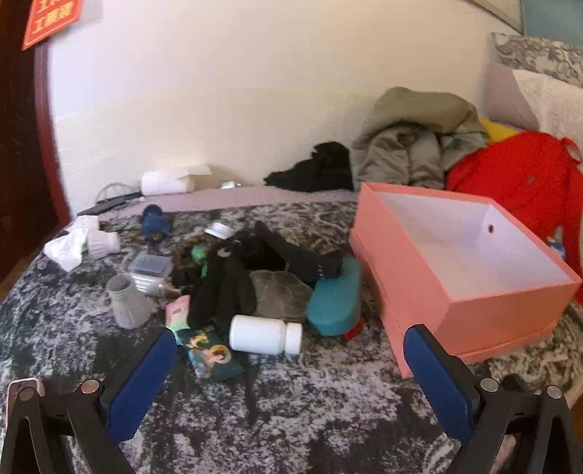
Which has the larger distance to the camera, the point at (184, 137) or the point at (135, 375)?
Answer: The point at (184, 137)
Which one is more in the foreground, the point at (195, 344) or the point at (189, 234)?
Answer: The point at (195, 344)
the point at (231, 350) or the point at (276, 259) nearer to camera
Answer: The point at (231, 350)
